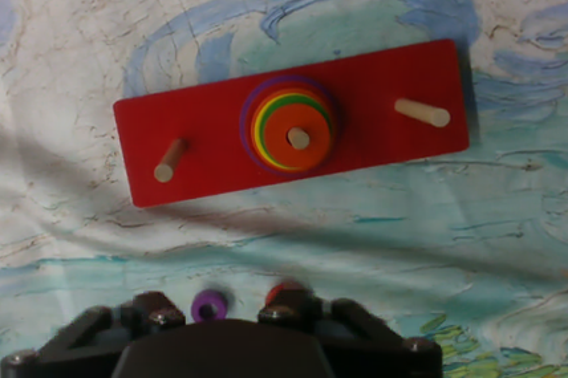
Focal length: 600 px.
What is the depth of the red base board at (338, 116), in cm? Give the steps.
Real size ≈ 17.9 cm
Opposite edges: (124, 156), (462, 93)
Size in pixels = sqrt((462 - 124)^2 + (156 - 93)^2) = 344 px
Depth = focal length * real size / size in pixels = 600 * 17.9 / 344 = 31.2 cm
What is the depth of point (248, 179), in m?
0.317
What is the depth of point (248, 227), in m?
0.329
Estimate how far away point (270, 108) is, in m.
0.281
